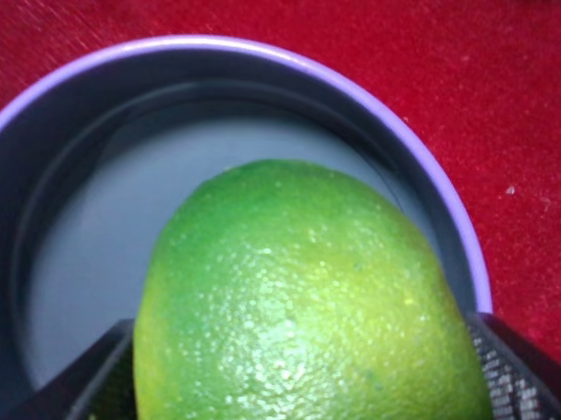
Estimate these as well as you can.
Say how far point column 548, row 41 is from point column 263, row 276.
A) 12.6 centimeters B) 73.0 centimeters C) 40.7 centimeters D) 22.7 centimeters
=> A
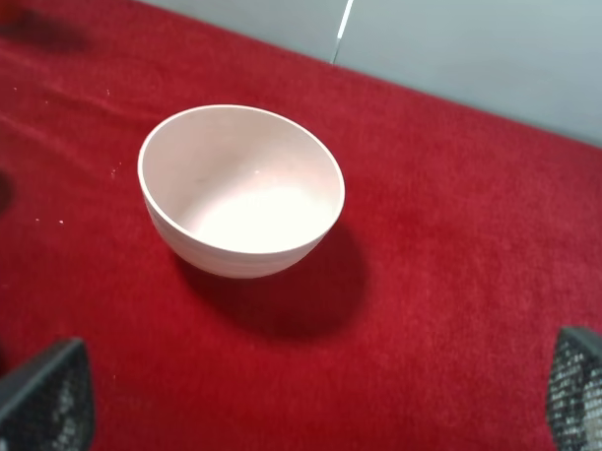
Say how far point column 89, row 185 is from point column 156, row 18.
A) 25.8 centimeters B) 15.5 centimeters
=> A
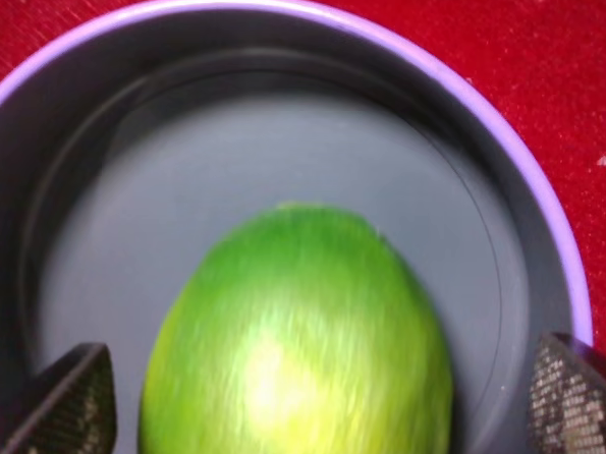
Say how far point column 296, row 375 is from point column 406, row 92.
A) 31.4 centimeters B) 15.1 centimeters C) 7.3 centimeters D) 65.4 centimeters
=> C
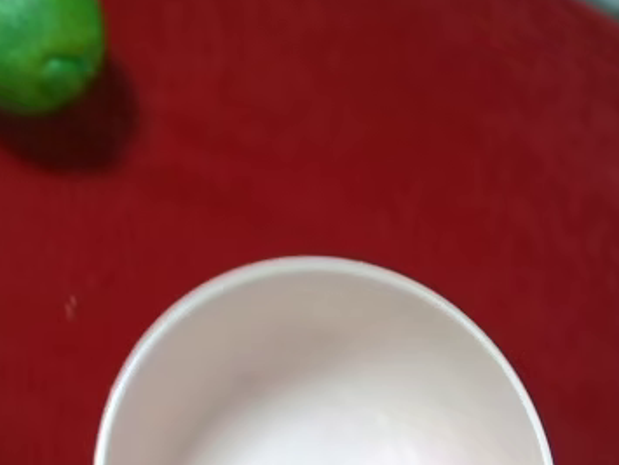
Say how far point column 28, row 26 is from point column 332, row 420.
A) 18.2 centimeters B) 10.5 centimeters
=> A
